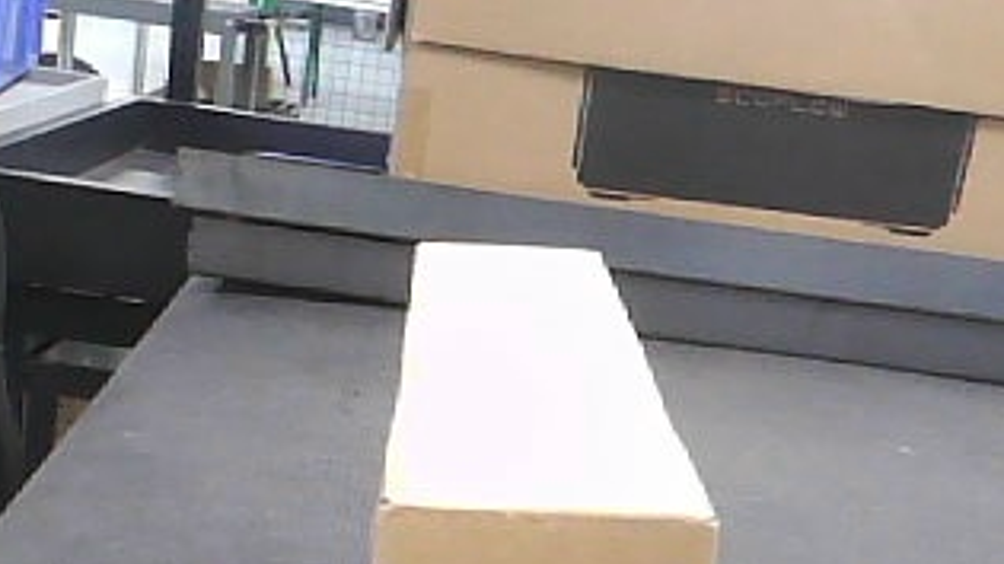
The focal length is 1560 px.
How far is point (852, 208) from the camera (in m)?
0.960
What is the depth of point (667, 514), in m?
0.232
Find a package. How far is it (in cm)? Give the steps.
Position in the image: (543, 556)
Endpoints: (376, 517), (716, 552)
Size in pixels = sqrt((716 - 376)^2 + (552 - 517)^2) = 342 px
Real size: about 5.1 cm
Depth = focal length * real size / size in pixels = 1560 * 5.1 / 342 = 23.3 cm
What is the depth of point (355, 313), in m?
0.939
